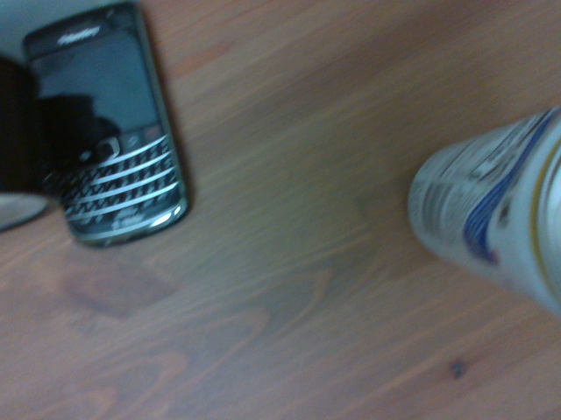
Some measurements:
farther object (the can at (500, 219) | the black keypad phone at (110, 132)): black keypad phone
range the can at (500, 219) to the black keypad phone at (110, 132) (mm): 179
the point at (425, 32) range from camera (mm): 259
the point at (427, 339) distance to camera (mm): 267
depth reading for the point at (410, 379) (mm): 268
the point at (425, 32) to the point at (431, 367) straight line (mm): 166
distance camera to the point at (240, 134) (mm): 264
